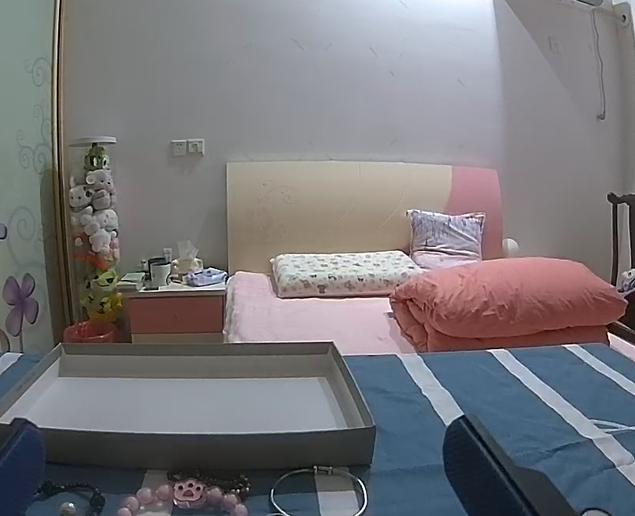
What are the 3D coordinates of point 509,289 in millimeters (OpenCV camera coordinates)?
(573, 86, 1358)

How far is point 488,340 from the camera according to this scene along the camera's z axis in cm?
131.7

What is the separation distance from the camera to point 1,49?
4.994 feet

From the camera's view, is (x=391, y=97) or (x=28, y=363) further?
(x=391, y=97)

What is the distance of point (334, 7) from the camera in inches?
92.17

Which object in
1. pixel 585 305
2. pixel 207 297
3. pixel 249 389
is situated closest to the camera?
pixel 249 389

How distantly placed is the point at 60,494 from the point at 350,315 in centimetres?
155.1

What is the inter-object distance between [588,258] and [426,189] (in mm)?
1255

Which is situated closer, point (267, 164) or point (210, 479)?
point (210, 479)

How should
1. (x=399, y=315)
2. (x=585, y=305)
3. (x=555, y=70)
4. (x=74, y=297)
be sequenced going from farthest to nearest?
(x=555, y=70) > (x=74, y=297) > (x=399, y=315) > (x=585, y=305)

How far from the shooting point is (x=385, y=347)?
1484 mm

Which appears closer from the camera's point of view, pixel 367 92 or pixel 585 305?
pixel 585 305

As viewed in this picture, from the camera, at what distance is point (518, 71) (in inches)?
100.01

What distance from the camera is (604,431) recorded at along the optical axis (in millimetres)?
391

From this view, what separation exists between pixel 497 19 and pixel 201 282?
88.55 inches

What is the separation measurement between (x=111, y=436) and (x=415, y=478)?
0.235 metres

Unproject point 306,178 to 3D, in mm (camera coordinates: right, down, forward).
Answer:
(-50, -396, 2389)

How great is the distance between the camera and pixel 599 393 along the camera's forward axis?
47.5cm

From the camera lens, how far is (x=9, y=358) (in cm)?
52.8

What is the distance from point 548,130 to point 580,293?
1.654 m

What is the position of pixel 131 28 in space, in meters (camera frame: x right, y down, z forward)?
(-0.924, -1.223, 2.197)

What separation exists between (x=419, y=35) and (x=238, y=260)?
5.169 ft

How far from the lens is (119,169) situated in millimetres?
2289
